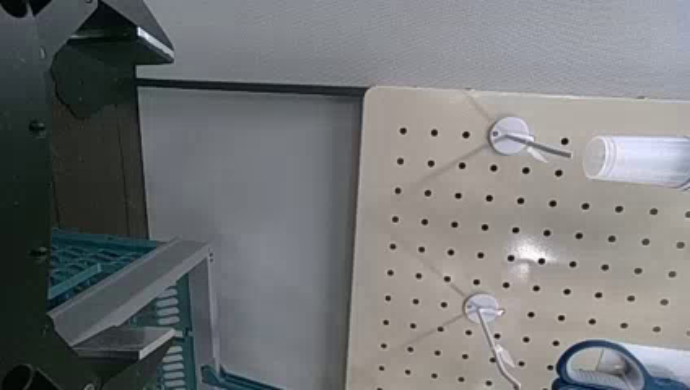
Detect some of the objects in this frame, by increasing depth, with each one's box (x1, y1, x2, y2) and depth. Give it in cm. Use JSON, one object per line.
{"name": "clear plastic tube", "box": [583, 136, 690, 188], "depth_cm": 22.1}
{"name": "teal plastic basket", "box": [49, 231, 197, 390], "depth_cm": 26.3}
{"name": "beige pegboard", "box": [348, 88, 690, 390], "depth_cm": 34.5}

